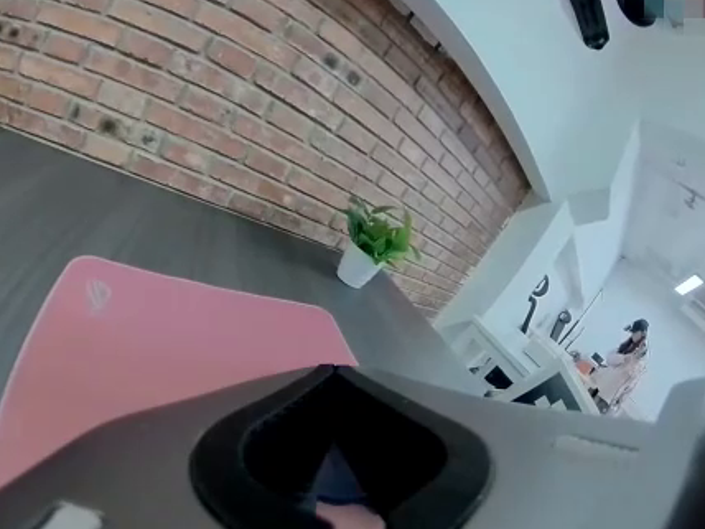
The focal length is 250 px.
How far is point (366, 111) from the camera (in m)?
0.599
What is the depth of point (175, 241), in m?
0.376
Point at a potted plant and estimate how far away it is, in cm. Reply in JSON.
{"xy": [379, 236], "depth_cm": 59.1}
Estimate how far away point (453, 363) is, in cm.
53.7
